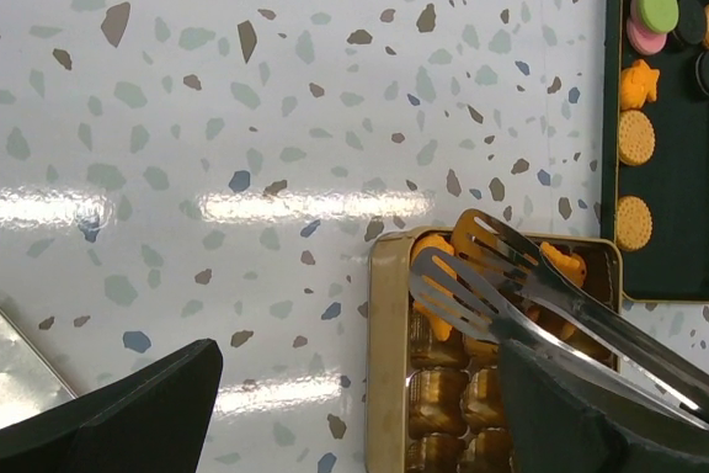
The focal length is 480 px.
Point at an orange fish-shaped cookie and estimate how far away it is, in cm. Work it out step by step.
Location: (639, 78)
Edges: (637, 108), (641, 59)
Apparent span = √((641 − 637)² + (108 − 59)²) = 49 px
Physical span ≈ 4.4 cm
Depth = focal length × physical span / apparent span = 480 × 4.4 / 49 = 43.1 cm
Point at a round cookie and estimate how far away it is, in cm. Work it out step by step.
Location: (634, 217)
Edges: (633, 196), (633, 250)
Apparent span = 250 − 196 = 54 px
Physical span ≈ 4.7 cm
Depth = focal length × physical span / apparent span = 480 × 4.7 / 54 = 41.8 cm
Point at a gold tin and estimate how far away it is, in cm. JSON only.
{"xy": [431, 389], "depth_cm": 32.9}
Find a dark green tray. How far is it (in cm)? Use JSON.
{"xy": [691, 185], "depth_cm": 47.1}
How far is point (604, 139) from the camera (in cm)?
42.2
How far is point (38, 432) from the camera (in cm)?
7.8
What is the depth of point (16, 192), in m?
0.256
